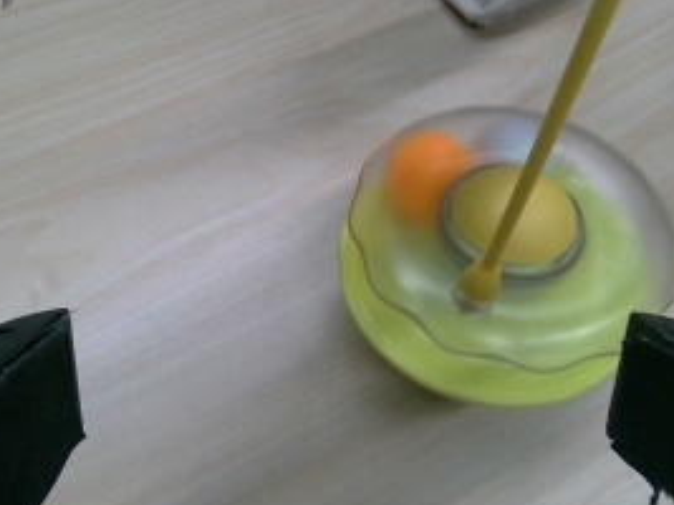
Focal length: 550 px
grip width for the orange ball:
0.7 inches
viewer distance to the orange ball:
6.0 inches
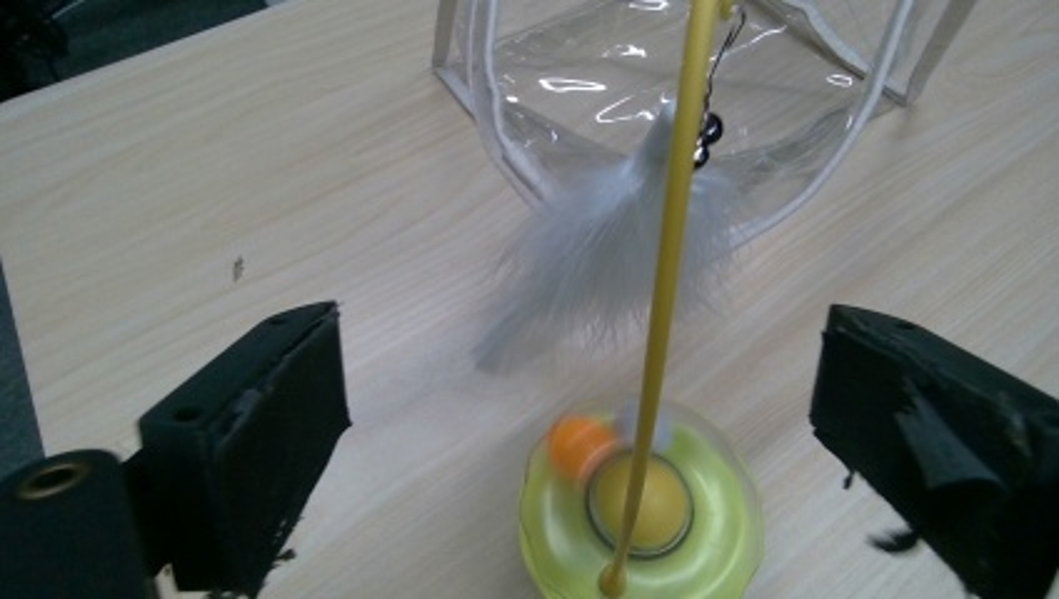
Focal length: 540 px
viewer distance to the orange ball near (583, 440):
8.0 inches
